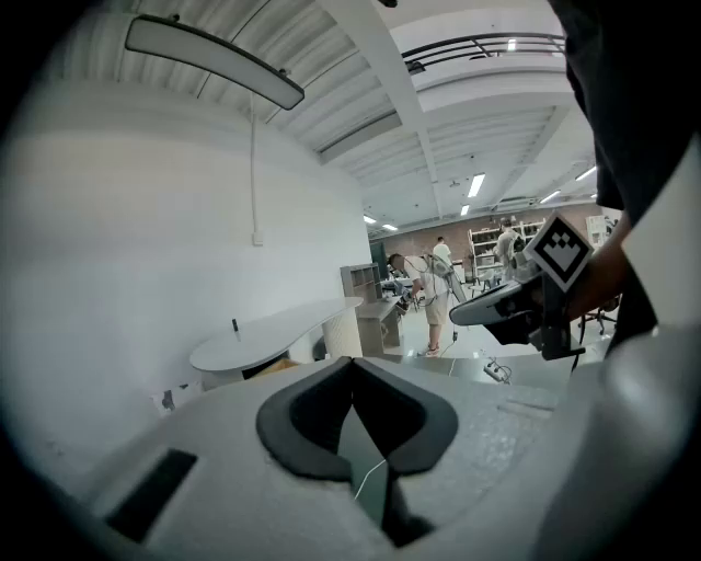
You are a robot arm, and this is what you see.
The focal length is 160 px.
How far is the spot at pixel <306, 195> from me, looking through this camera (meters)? Depth: 1.617 m.
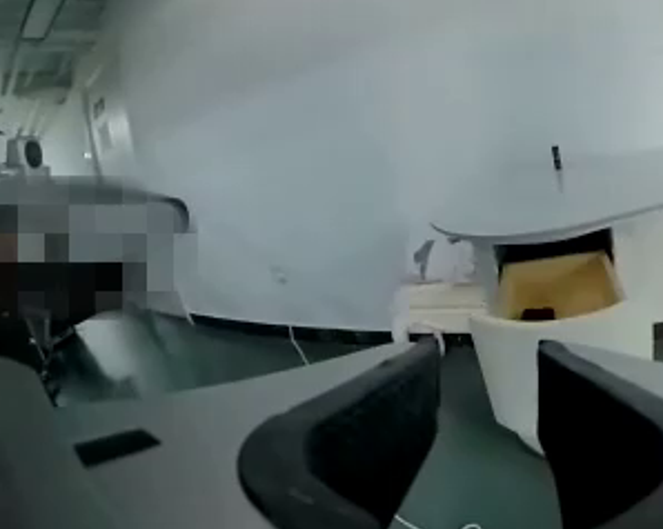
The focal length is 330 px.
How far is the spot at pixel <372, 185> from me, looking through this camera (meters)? Depth: 1.323 m.
